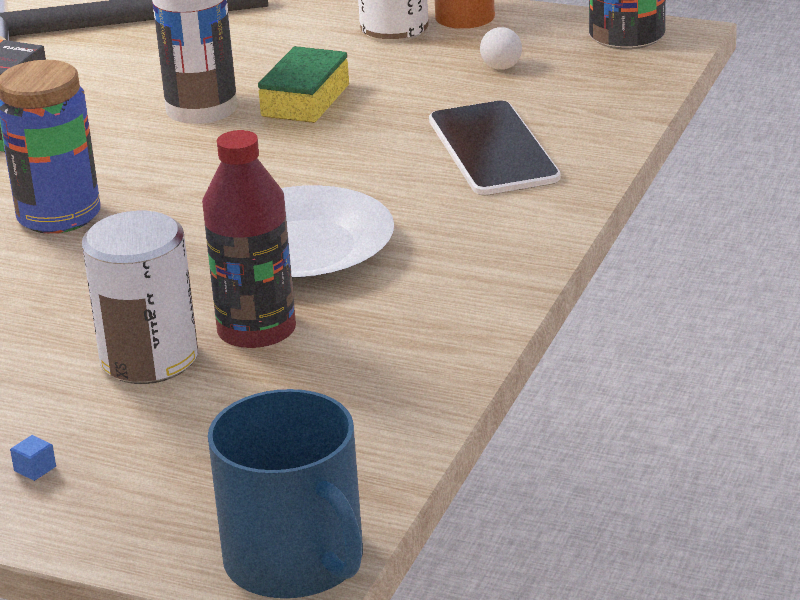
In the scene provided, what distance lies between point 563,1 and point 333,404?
9.677ft

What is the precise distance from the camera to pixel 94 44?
205.1 centimetres

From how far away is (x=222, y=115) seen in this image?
6.196 ft

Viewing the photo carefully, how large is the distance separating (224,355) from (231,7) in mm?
648

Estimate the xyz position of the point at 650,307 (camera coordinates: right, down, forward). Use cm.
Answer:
(38.3, 1.1, 312.9)

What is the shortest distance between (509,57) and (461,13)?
0.122 m

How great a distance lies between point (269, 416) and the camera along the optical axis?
132.7 centimetres

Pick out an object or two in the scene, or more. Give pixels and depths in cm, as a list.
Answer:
- block [33,457]: 140.7 cm
- mug [287,508]: 125.7 cm

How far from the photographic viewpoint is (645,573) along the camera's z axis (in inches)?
101.79

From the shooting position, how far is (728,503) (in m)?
2.700

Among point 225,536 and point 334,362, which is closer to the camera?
point 225,536

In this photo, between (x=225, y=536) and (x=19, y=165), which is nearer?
(x=225, y=536)

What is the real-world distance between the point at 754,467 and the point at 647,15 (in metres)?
0.980

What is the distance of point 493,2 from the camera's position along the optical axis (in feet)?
6.714

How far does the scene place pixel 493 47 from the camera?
1.926 meters

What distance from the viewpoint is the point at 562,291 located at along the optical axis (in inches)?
62.89

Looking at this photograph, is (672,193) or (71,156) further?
(672,193)

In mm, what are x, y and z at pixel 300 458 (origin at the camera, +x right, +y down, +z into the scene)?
(-65, 104, 1345)
